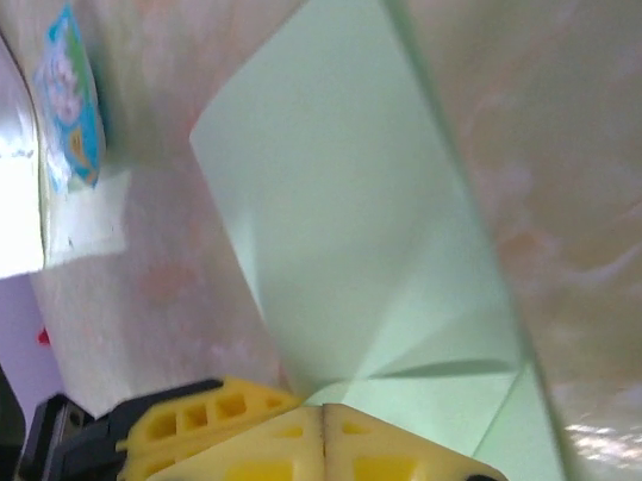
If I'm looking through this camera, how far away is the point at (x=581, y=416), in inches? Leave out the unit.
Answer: 3.7
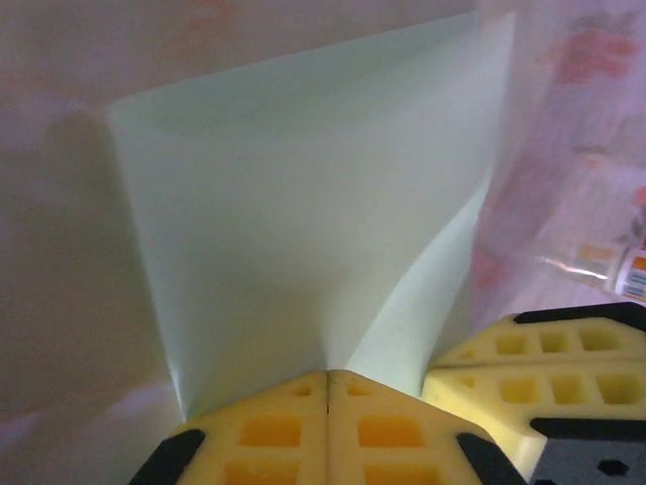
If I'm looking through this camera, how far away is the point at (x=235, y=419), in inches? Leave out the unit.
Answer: 2.7
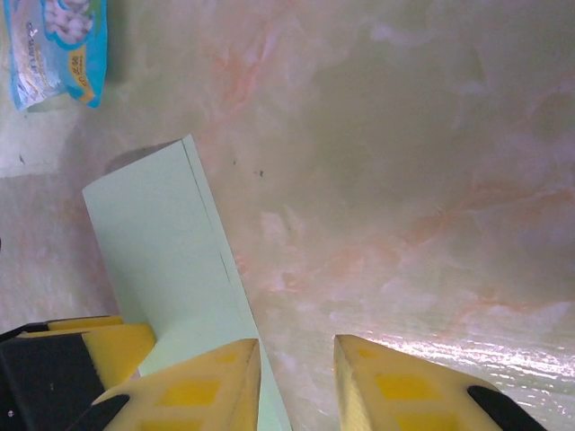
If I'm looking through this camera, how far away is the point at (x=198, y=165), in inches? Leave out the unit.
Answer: 7.2
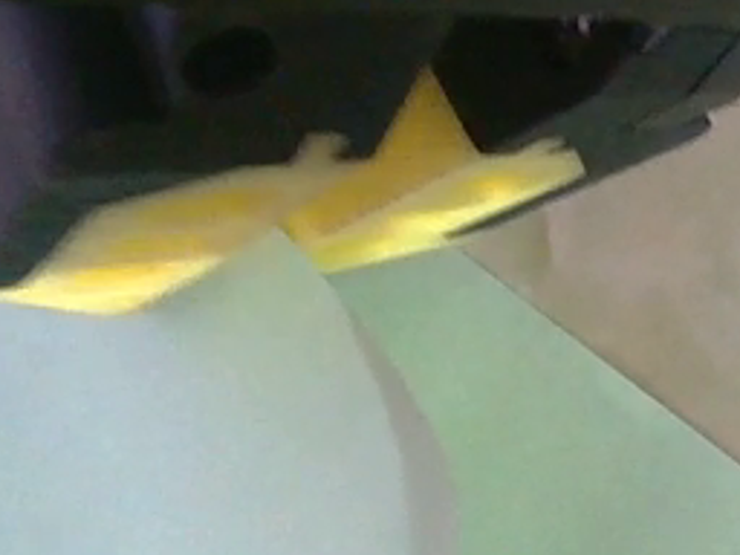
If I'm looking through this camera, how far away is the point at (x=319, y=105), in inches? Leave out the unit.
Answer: 3.1
